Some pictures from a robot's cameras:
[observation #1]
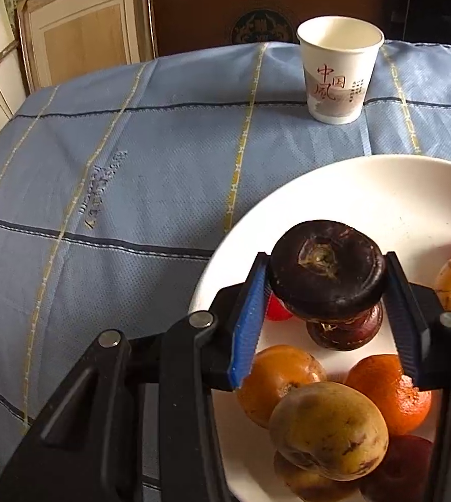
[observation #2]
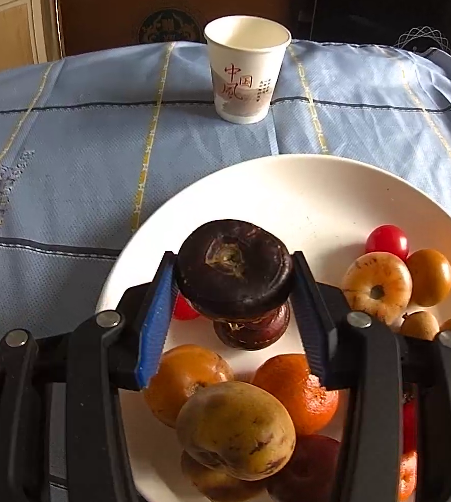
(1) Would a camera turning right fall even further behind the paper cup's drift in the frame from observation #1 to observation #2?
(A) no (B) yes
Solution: (B)
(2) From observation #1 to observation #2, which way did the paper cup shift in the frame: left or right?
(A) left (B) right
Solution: (A)
